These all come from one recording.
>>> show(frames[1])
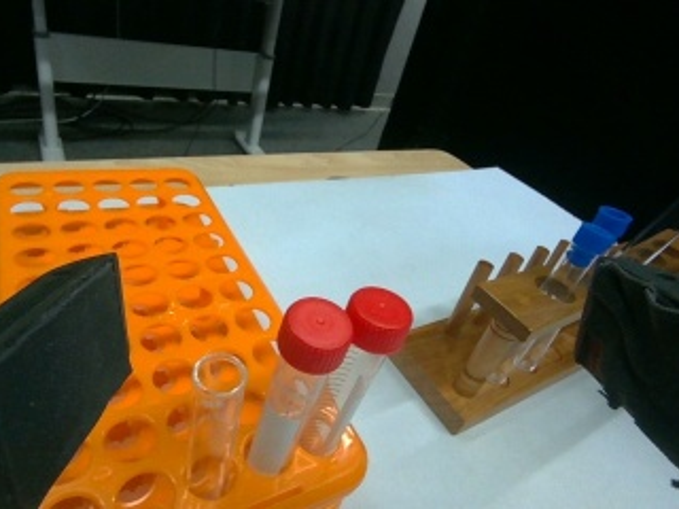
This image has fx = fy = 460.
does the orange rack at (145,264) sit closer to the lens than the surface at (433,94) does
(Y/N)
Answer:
Y.
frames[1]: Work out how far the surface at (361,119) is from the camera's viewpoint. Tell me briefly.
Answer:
261.2 cm from the camera.
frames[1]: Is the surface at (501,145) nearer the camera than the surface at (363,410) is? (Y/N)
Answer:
N.
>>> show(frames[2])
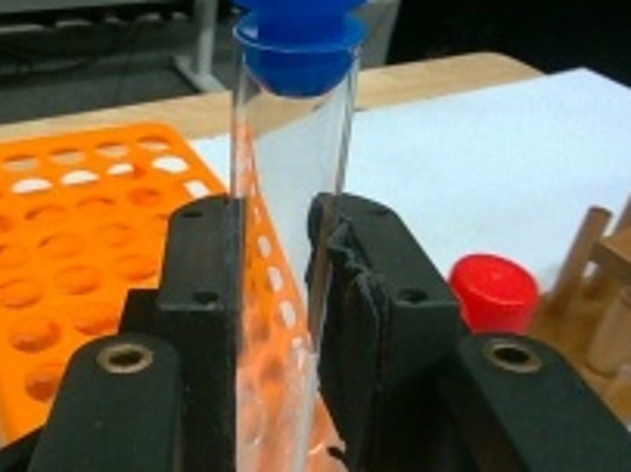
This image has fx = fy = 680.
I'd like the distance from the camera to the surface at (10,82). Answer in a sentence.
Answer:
That's 177.3 cm.
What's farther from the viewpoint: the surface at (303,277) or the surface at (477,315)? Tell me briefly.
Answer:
Looks like the surface at (477,315).
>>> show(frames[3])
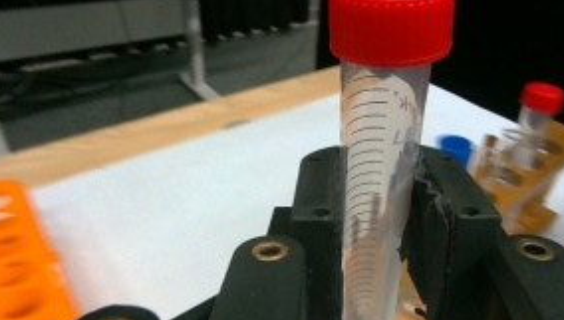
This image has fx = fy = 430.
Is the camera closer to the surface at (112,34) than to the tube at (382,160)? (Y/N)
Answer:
N.
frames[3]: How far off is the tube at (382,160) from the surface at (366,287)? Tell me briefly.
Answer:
Roughly 3.3 cm in a straight line.
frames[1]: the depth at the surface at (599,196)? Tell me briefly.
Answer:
About 105.7 cm.
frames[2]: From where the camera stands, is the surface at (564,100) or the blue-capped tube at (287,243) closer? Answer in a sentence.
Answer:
It looks like the blue-capped tube at (287,243) is nearer.
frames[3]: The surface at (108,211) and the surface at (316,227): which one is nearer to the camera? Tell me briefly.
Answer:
The surface at (316,227), it seems.
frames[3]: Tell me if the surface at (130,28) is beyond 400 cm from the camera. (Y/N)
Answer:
N.
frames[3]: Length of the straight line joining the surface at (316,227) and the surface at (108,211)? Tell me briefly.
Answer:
Around 29.8 cm.
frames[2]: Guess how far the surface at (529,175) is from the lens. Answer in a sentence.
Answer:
It's 48.1 cm away.
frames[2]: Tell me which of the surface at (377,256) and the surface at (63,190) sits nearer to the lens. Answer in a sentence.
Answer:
The surface at (377,256) is closer to the camera.
